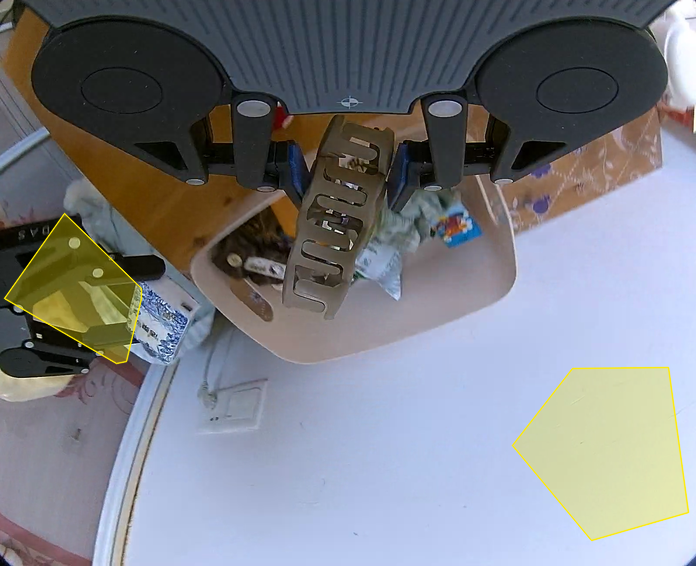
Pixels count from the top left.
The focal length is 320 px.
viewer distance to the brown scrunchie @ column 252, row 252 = 14.1in.
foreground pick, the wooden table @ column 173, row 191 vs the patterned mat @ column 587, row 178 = The patterned mat.
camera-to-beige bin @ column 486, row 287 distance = 12.5in.
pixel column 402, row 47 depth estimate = 1.8in.
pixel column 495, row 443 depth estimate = 9.9in.
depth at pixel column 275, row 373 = 18.0in.
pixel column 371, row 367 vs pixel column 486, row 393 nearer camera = Pixel column 486, row 393.
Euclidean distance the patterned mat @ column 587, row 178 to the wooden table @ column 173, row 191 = 21.0in.
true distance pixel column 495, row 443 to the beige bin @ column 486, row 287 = 6.3in.
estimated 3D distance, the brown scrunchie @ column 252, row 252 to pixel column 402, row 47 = 13.2in.
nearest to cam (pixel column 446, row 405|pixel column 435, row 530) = Pixel column 435, row 530.
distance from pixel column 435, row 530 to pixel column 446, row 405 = 5.1in.
